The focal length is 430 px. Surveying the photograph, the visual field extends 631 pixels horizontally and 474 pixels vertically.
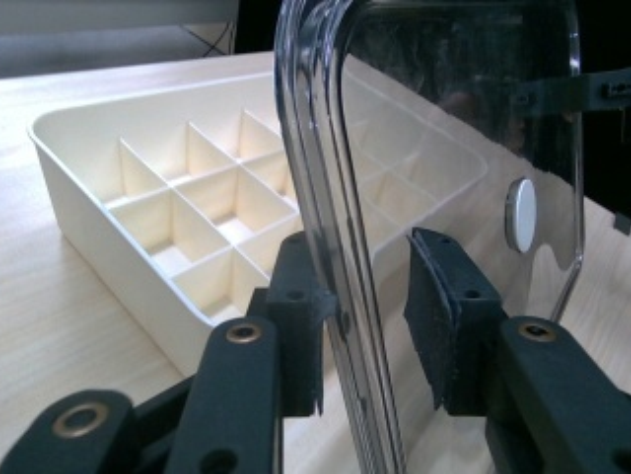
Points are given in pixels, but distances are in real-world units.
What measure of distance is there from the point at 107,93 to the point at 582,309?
503mm

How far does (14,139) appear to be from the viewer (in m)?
0.349

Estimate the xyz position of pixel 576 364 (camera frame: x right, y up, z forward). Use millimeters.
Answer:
(37, -18, 60)

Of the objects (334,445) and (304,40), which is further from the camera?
(334,445)

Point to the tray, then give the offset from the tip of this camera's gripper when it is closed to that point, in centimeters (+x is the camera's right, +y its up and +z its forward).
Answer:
(105, 149), offset (-15.8, 6.8, 18.6)

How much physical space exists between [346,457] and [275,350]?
19.8 centimetres

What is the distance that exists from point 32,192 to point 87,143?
6.7cm

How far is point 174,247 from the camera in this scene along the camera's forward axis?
305 mm

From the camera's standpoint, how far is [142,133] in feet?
1.032

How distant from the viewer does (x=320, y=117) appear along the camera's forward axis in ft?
0.257

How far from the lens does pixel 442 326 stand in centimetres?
8.0

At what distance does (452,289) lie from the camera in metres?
0.078

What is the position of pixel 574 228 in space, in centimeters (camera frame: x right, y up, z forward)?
(20.6, 0.7, 33.3)

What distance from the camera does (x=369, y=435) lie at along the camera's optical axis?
9.2 centimetres

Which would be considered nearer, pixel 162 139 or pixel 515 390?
pixel 515 390

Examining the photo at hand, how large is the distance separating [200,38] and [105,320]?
6.969ft

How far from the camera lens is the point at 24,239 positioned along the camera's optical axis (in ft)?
0.922

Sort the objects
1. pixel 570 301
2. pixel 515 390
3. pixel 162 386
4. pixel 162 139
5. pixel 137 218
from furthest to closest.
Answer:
pixel 570 301 → pixel 162 139 → pixel 137 218 → pixel 162 386 → pixel 515 390

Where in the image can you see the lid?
(458, 119)
